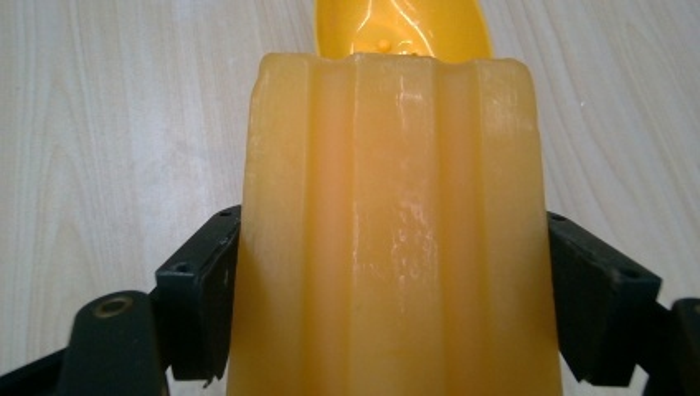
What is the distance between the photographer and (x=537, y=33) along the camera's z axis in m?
0.226

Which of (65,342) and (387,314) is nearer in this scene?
(387,314)

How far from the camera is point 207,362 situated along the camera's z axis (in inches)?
2.65

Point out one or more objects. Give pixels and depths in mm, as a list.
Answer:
- ridged orange block (392, 223): 75 mm

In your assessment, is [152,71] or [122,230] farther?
[152,71]

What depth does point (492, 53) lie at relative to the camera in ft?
0.721

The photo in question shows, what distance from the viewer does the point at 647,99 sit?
0.721ft

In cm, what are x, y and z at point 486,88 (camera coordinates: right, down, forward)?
(3.1, -2.5, 8.2)

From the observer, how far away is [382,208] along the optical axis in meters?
0.076

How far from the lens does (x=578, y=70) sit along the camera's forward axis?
0.728ft

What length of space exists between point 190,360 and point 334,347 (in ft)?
0.089

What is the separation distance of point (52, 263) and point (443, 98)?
20.8 cm

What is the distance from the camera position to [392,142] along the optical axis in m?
0.078

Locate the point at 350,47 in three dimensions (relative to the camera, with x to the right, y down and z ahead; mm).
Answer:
(1, -85, 201)

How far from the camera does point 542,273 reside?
2.99 inches

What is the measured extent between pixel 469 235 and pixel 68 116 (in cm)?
22.9
